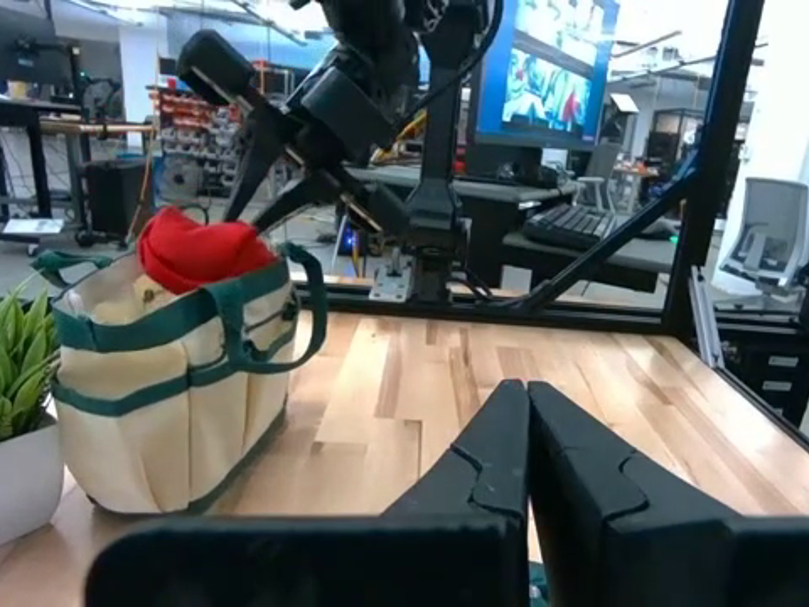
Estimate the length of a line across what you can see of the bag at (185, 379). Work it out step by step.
Real span ≈ 15.0 cm
Opposite edges: (52, 385), (288, 376)
Span in pixels = √((288 − 52)² + (385 − 376)²) = 236 px
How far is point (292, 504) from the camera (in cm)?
36.5
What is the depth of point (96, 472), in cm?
30.0
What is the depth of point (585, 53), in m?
1.26
